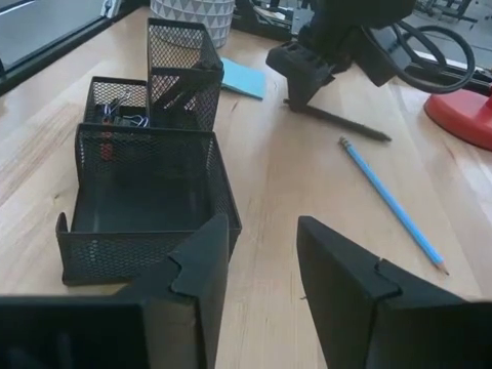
the thin black pen at (346,122) distance from fingertips: 36.3 centimetres
